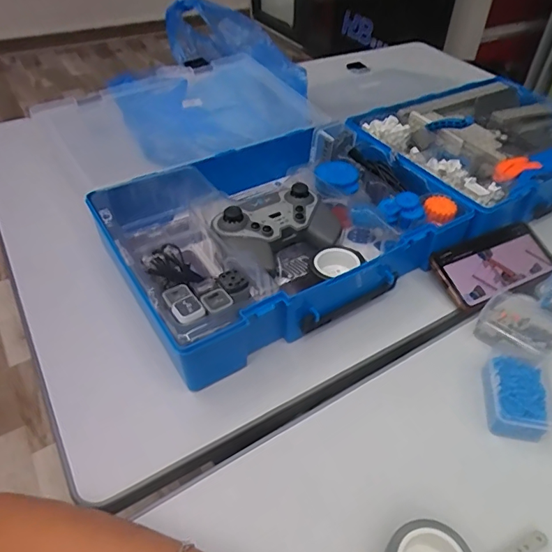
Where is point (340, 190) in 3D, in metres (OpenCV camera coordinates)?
(0.081, -0.105, 0.558)

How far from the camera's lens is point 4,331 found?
1.127 m

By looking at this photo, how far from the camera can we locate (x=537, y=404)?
384 mm

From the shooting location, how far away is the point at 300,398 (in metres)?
0.410

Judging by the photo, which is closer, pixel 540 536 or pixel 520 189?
pixel 540 536

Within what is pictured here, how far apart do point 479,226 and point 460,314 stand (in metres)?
0.122

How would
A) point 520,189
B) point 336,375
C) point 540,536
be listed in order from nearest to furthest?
point 540,536
point 336,375
point 520,189

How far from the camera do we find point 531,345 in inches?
16.91

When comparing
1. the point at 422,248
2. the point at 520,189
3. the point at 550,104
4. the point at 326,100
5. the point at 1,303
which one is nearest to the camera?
the point at 422,248

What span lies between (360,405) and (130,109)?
583 millimetres

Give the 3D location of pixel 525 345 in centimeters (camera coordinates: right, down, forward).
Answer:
(24.2, 6.8, 42.9)

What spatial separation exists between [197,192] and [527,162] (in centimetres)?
43.2

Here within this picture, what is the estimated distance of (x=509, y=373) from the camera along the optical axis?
0.402 meters

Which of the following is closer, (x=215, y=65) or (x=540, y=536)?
(x=540, y=536)

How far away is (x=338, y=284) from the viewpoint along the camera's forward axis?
433 mm

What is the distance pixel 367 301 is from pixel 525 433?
18.8 centimetres

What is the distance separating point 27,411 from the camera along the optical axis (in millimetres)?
1030

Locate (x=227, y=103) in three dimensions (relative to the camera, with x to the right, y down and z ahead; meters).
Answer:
(-0.073, -0.269, 0.720)

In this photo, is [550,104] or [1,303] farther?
[1,303]

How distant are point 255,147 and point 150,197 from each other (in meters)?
0.157

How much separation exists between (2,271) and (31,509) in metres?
1.148

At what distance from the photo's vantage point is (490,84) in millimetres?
767

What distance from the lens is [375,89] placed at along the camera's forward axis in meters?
1.018
